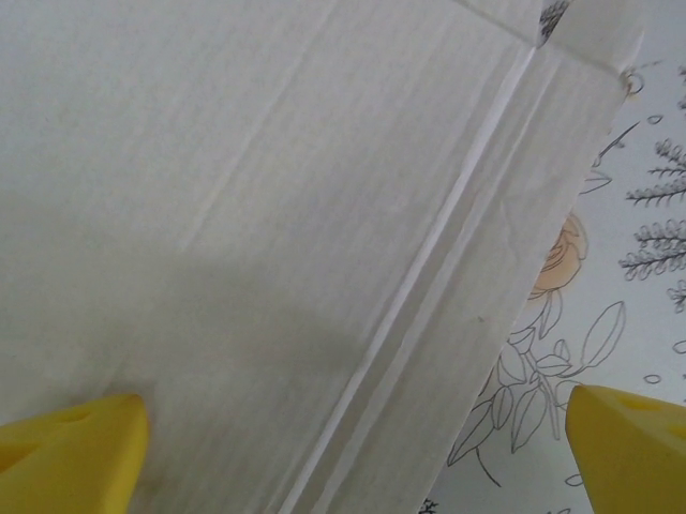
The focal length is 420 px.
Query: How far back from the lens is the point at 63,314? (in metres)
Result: 0.103
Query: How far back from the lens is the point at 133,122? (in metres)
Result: 0.107
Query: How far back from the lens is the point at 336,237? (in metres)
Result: 0.109
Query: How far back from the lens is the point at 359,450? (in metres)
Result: 0.106
